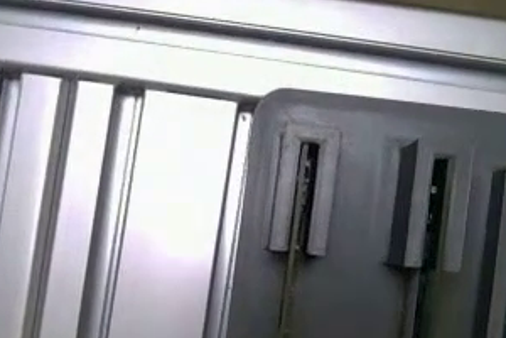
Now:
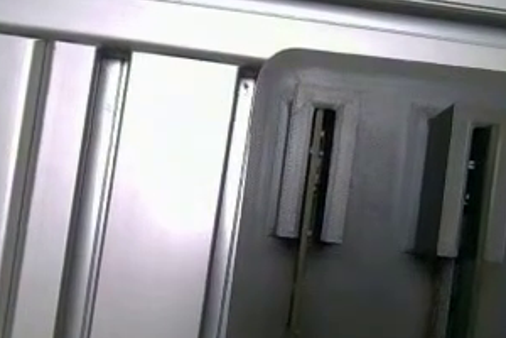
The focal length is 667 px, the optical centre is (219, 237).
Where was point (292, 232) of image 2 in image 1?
[283, 246]
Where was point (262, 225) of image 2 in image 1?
[257, 241]
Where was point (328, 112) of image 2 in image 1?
[312, 145]
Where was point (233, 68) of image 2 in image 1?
[233, 103]
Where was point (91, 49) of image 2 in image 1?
[110, 88]
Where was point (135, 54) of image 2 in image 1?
[148, 92]
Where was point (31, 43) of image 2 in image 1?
[57, 81]
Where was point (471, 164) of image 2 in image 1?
[433, 189]
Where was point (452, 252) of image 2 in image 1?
[417, 264]
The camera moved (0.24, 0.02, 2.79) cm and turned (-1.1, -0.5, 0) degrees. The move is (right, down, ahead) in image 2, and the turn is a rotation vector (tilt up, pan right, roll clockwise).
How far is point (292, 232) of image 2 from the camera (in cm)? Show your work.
In image 1: (283, 246)
Lens distortion: small
With the camera's turn undone = (283, 246) rotated by (1.1, 0.5, 0) degrees = (289, 233)
Parallax in x = 289 - 292 = -3 px, too small to triangulate
Depth by eye ≈ 15.8 cm
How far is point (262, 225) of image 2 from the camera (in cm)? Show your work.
In image 1: (257, 241)
Lens distortion: small
With the camera's turn undone = (257, 241) rotated by (1.1, 0.5, 0) degrees = (263, 228)
Parallax in y = 228 - 225 = 3 px, too small to triangulate
Depth by eye ≈ 17.3 cm
